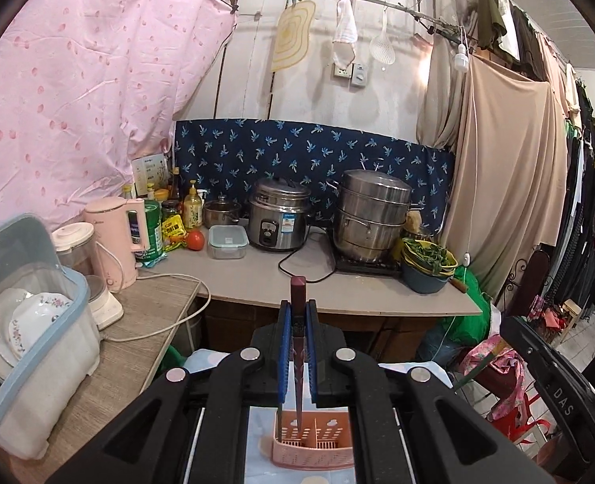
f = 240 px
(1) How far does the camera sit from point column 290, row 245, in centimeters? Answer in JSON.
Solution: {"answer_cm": 98.1}
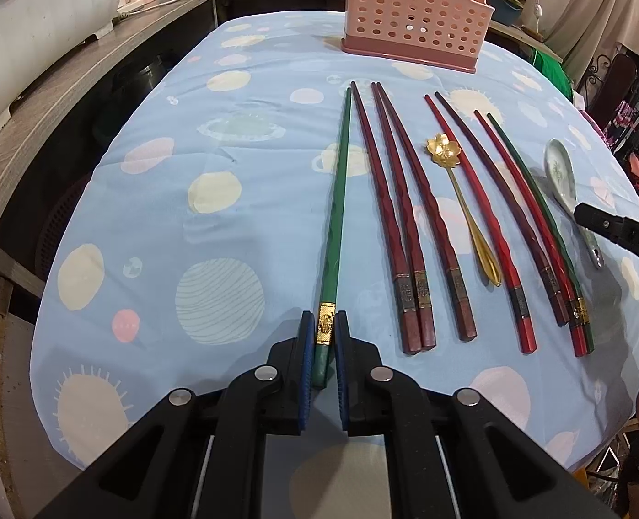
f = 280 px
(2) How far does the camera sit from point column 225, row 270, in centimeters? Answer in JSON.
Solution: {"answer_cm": 14.1}
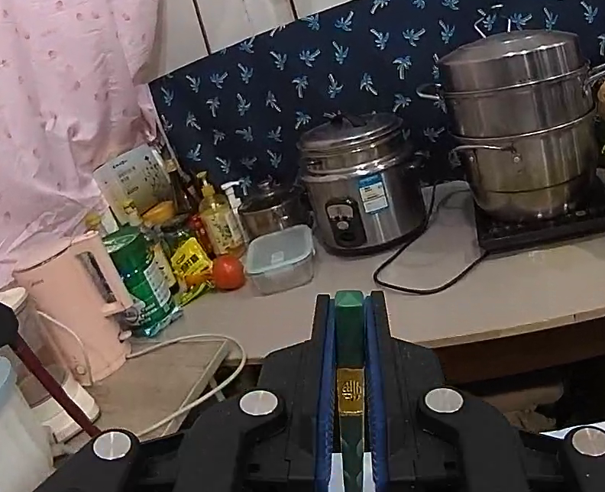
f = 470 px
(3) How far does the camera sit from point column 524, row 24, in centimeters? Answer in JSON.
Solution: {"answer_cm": 92.7}
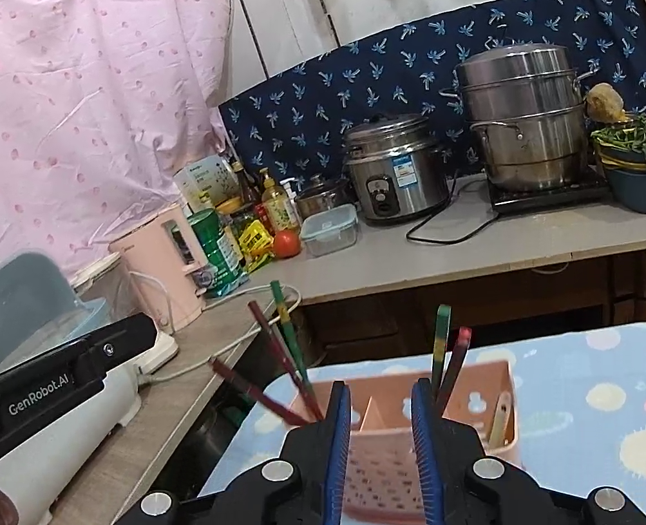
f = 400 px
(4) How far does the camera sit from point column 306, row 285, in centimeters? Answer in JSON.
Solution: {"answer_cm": 86.8}
